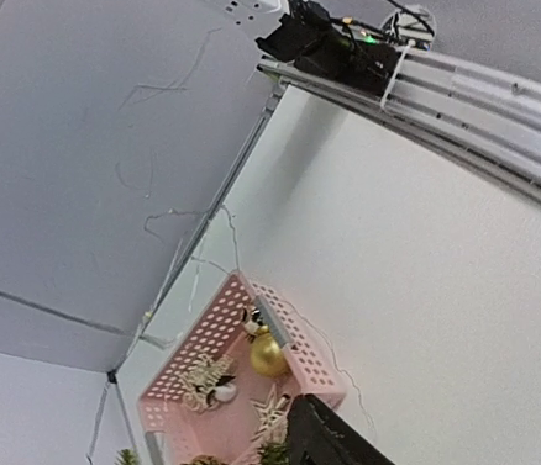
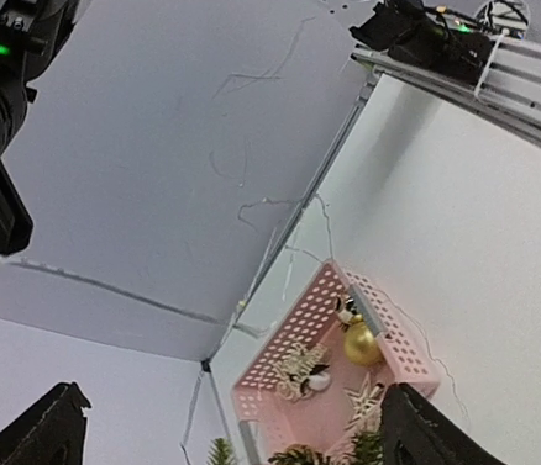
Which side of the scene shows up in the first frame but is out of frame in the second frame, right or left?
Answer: Right.
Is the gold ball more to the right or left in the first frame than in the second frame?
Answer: Left.
